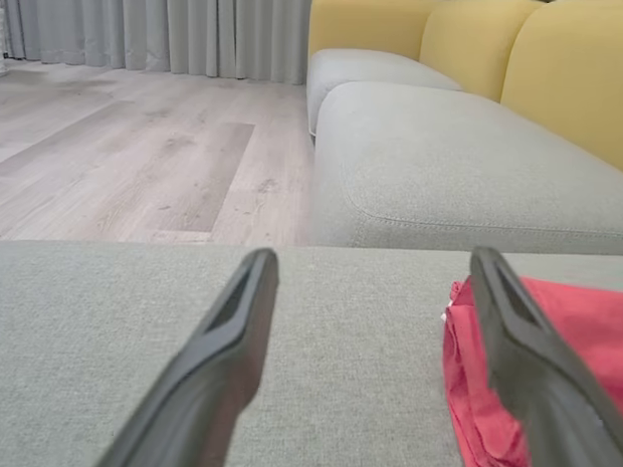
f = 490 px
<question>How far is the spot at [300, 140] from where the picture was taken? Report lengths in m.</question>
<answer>2.19 m</answer>
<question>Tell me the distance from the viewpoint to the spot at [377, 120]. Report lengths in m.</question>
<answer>0.97 m</answer>
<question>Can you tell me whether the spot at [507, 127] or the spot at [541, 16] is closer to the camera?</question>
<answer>The spot at [507, 127]</answer>
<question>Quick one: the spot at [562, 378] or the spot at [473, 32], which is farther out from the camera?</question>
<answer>The spot at [473, 32]</answer>
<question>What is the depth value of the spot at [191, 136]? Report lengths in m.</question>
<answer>2.11 m</answer>
